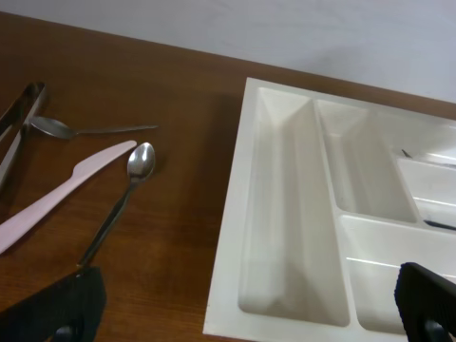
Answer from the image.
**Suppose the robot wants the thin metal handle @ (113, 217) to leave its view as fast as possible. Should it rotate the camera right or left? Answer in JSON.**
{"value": "right"}

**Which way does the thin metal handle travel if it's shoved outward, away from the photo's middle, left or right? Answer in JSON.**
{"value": "left"}

